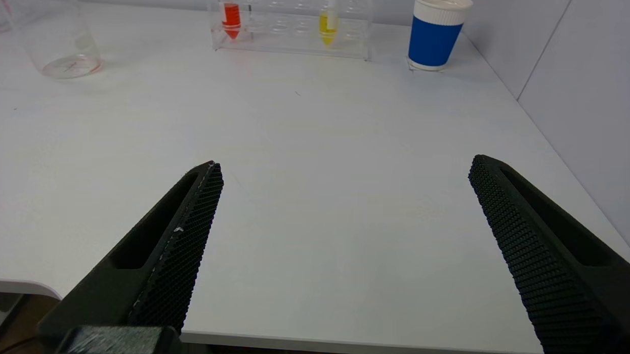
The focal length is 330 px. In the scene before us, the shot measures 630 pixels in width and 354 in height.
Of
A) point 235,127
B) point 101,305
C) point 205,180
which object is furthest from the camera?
point 235,127

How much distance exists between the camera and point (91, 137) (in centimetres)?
33.5

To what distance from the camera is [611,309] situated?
2.51 inches

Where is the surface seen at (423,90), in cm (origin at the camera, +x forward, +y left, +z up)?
(44.5, -14.7, 11.7)

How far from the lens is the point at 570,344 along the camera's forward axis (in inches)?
2.85

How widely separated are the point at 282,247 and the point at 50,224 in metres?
0.180

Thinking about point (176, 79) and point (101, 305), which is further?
point (176, 79)

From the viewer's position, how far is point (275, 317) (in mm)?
210

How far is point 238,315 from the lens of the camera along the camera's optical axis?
0.210m

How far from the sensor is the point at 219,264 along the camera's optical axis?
23.7 cm

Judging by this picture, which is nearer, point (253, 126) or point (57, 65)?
point (253, 126)

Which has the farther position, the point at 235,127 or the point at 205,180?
the point at 235,127

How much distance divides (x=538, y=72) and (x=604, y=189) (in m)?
0.175

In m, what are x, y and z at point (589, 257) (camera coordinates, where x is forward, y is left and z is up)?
(0.079, -0.068, -0.020)

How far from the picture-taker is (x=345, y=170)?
0.317m

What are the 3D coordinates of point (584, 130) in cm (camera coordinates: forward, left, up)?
(32.1, -26.8, 4.7)

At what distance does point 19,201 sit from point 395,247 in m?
0.306

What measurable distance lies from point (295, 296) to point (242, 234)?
6.6 centimetres

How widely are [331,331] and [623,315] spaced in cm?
16.6

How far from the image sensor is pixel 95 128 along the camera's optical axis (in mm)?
347

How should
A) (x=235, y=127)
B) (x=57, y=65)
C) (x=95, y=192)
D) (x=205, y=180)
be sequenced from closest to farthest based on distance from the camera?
(x=205, y=180) < (x=95, y=192) < (x=235, y=127) < (x=57, y=65)

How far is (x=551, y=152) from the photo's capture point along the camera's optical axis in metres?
0.356
